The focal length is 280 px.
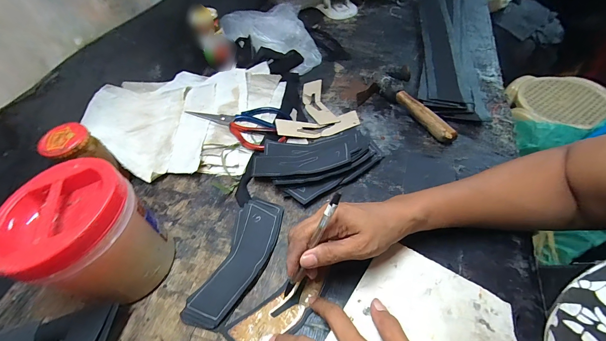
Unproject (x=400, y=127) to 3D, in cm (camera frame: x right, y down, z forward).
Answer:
(16.3, -7.2, 46.6)

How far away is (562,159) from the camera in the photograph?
11.50 inches

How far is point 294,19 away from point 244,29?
126 millimetres

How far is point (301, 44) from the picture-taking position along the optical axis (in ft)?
2.062

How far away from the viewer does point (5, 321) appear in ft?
1.113

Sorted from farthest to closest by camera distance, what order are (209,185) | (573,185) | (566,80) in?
(566,80) → (209,185) → (573,185)

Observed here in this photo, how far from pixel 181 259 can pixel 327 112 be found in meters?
0.334

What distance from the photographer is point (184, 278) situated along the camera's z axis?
34.7 centimetres

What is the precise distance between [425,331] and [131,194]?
326 millimetres

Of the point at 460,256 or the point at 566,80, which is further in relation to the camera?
the point at 566,80

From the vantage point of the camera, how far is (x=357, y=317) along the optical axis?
278mm

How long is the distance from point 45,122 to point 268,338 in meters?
0.427

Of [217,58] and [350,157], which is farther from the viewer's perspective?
[217,58]

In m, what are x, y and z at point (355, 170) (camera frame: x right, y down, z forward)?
(0.076, 0.000, 0.402)

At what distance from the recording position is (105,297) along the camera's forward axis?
309mm

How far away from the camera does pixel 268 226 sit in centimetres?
37.0

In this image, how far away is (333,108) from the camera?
0.520 m

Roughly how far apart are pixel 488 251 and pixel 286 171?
26.7 centimetres

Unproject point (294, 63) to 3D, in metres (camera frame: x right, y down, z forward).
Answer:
(-0.018, -0.228, 0.594)

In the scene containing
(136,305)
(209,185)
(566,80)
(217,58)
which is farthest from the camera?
(566,80)

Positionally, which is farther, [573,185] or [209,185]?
[209,185]

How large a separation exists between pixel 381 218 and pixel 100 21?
0.540m

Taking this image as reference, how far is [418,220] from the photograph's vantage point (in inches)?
11.38
